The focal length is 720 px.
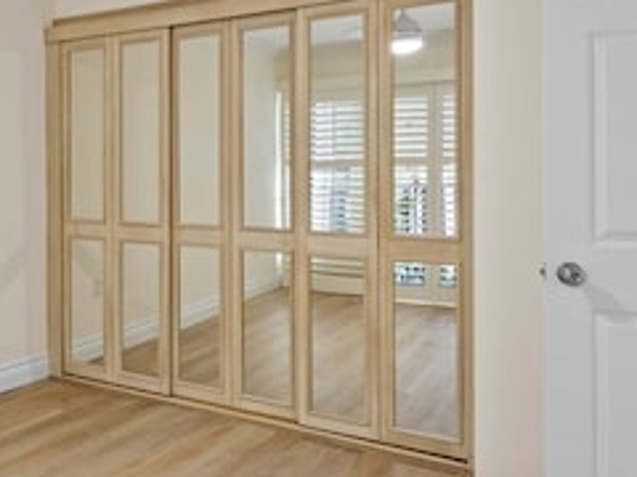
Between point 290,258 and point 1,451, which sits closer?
point 1,451

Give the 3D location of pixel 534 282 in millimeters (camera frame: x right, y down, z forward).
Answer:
(695, 140, 2735)

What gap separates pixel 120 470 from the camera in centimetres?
301

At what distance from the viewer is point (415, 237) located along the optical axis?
3.43 m

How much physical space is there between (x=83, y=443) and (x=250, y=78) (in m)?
2.00

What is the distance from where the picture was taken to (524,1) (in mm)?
2630

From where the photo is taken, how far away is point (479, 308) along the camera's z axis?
9.25 feet

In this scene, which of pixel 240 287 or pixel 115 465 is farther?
pixel 240 287

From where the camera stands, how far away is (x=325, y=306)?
12.0 feet

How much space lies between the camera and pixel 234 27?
3.71 metres

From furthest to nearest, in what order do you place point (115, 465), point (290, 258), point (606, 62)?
1. point (290, 258)
2. point (115, 465)
3. point (606, 62)

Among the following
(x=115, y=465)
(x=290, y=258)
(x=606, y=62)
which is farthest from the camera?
(x=290, y=258)

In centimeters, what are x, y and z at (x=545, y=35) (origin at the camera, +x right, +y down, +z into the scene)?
(65, -63, 238)

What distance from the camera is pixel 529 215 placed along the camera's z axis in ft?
8.90

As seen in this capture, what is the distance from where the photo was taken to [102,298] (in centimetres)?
412

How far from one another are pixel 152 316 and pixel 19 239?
0.90m

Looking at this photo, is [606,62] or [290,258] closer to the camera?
[606,62]

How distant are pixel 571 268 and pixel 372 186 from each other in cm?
120

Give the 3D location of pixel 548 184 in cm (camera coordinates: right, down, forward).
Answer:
(67, -18, 244)

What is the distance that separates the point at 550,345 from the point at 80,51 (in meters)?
3.00

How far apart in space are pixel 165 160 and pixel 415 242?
1407 millimetres

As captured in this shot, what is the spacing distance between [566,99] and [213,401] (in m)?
2.37

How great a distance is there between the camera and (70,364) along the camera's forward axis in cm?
419
